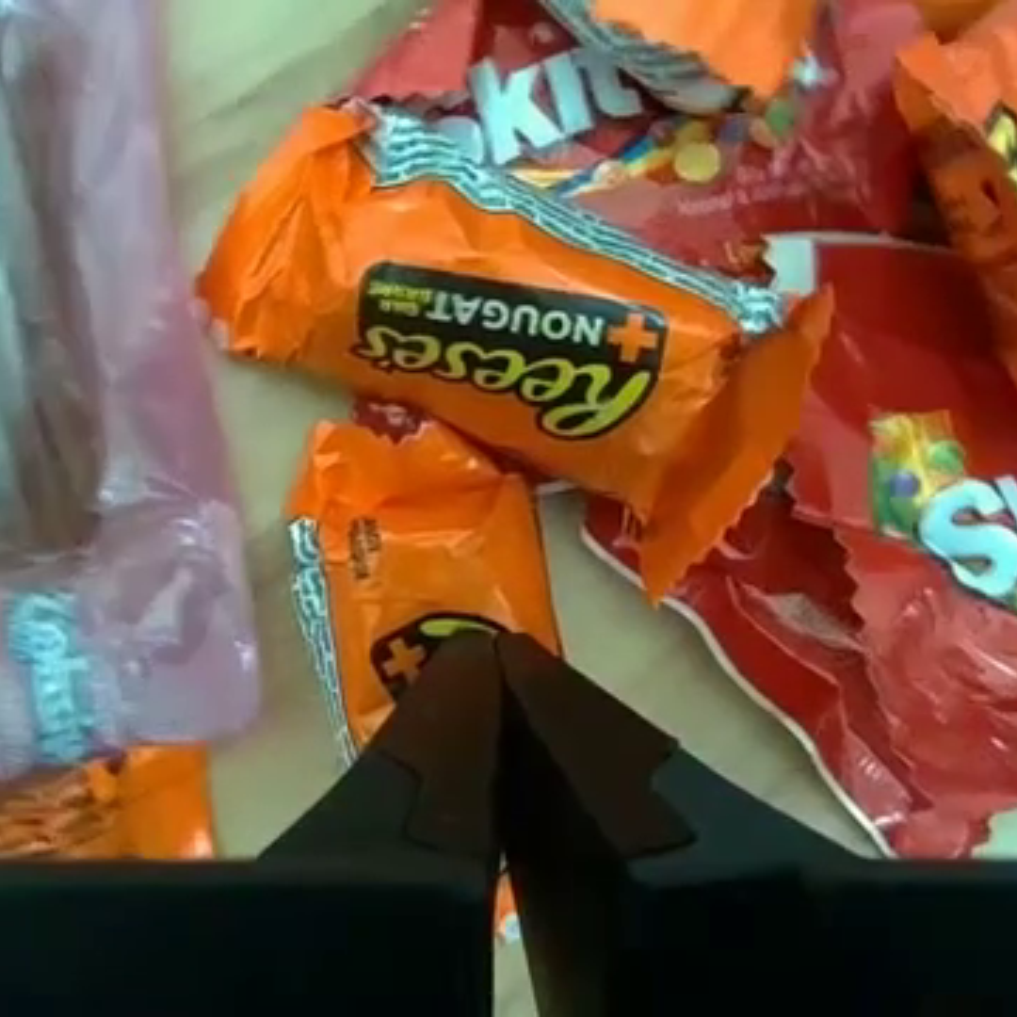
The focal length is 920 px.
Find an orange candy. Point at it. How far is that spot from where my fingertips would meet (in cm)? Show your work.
Where the fingertips would meet: pixel (485, 676), depth: about 11.0 cm
Orange candy: pixel (413, 552), depth: about 10.7 cm
Ahead = object depth - fingertip depth = 10.7 - 11.0 = -0.3 cm
Right of the fingertips: about -0.9 cm
Down from the fingertips: about -1.5 cm
Total distance = sqrt(ahead^2 + right^2 + down^2) = sqrt((-0.3)^2 + (-0.9)^2 + (-1.5)^2) = 1.8 cm
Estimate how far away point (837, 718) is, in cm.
12.2
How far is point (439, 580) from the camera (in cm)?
10.7
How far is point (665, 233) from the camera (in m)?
0.108
